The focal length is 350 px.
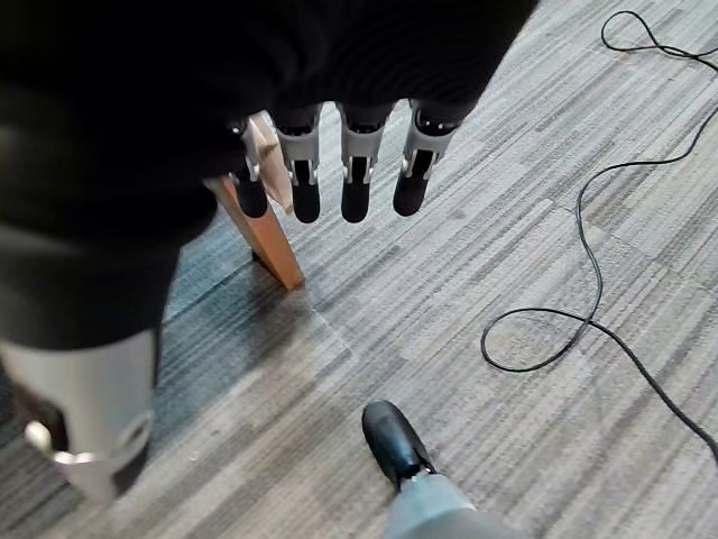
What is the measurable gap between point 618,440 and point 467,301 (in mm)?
305

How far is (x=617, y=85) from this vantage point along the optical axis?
86.6cm

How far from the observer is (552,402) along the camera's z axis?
0.565 m

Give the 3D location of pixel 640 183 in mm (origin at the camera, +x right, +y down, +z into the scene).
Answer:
(599, -220, 729)

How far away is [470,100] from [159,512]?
701 millimetres

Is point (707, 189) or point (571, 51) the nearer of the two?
point (707, 189)

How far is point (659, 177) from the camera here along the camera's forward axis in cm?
72.8

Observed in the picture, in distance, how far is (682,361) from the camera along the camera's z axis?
0.563 meters

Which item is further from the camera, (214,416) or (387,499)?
(214,416)

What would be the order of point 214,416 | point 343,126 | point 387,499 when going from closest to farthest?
point 343,126 < point 387,499 < point 214,416

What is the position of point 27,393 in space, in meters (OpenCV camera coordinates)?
(-0.081, 0.026, 0.088)

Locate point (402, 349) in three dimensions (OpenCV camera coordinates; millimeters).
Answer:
(92, 109, 633)

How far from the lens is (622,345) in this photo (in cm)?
58.8

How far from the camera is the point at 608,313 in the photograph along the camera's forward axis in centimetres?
61.5

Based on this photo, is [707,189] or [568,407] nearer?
[568,407]

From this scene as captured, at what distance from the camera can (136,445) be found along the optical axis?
11.4cm

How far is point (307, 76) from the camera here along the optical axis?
6.8cm

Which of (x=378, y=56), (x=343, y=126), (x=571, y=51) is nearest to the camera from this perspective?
(x=378, y=56)

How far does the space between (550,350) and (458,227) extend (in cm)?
29.6

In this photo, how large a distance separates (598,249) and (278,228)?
1.984 ft

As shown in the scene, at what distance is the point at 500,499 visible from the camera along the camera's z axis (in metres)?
0.516

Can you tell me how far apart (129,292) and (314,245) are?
0.704 meters

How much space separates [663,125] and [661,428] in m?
0.680
